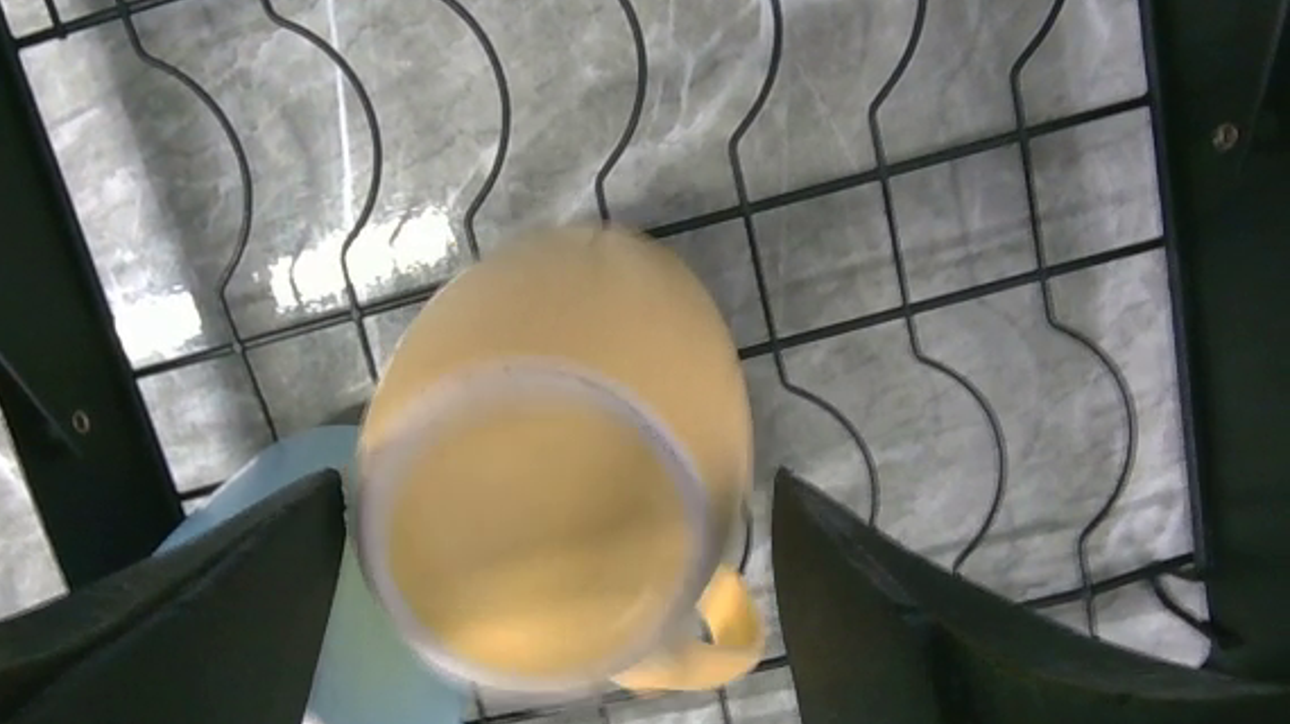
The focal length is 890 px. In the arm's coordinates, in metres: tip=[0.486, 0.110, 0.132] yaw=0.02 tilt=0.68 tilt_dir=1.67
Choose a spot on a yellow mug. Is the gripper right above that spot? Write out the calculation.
Yellow mug: at (557, 426)
Going straight down, the gripper lands at: (551, 497)
Error right in the picture ≈ 0.002 m
Error up in the picture ≈ 0.015 m
Picture right, in the arm's axes = (cos(yaw), sin(yaw)) = (cos(0.02), sin(0.02)) = (1.000, 0.020)
Picture up, in the arm's axes = (-sin(yaw), cos(yaw)) = (-0.020, 1.000)
Move = error right · picture right + error up · picture up = 0.002 · (1.000, 0.020) + 0.015 · (-0.020, 1.000) = (0.002, 0.015) m
Target = tip + move = (0.486, 0.110) + (0.002, 0.015) = (0.488, 0.125) m
Length of the move = √(0.002² + 0.015²) = 0.015 m
Lined up (within 0.02 m)? 0.015 < 0.02, so yes
